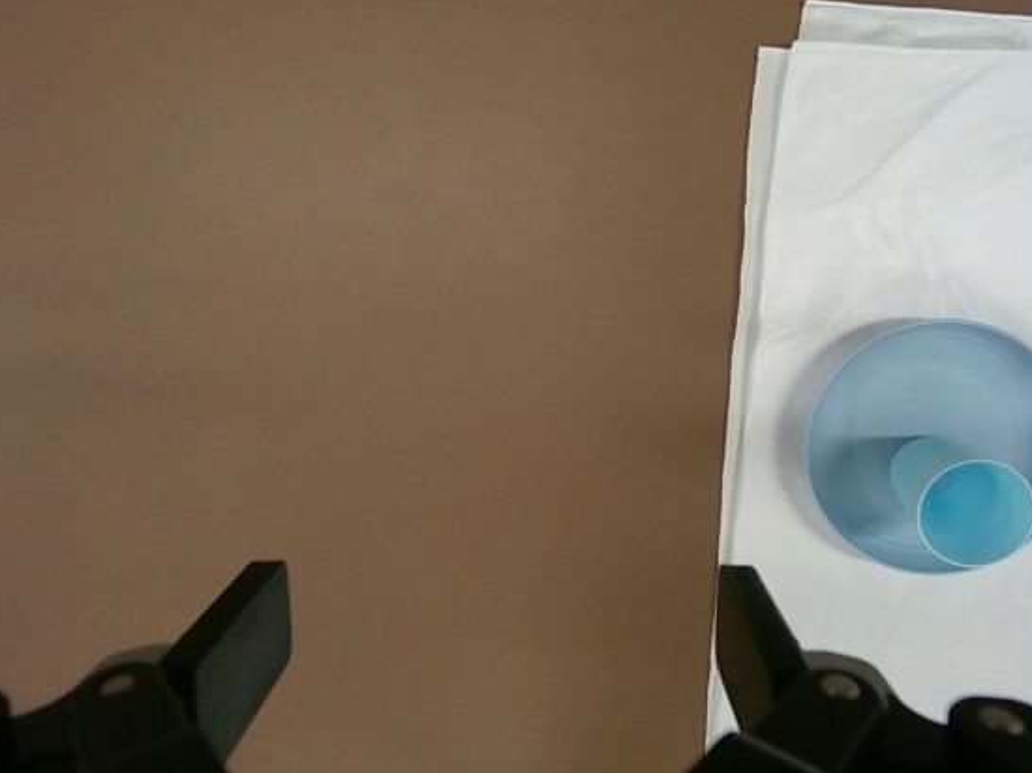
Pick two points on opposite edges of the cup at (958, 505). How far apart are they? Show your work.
Actual span ≈ 7.4 cm
Edges: (937, 555), (979, 457)
Span in the image = √((979 - 937)² + (555 - 457)²) = 107 px
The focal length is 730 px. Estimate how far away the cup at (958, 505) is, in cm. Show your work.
Depth = focal length · actual span / span in the image = 730 · 7.4 / 107 = 50.5 cm
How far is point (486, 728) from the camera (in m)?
0.629
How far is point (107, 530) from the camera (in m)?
0.642
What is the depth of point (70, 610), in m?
0.654
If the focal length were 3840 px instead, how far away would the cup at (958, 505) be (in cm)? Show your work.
Depth = focal length · actual span / span in the image = 3840 · 7.4 / 107 = 265.6 cm
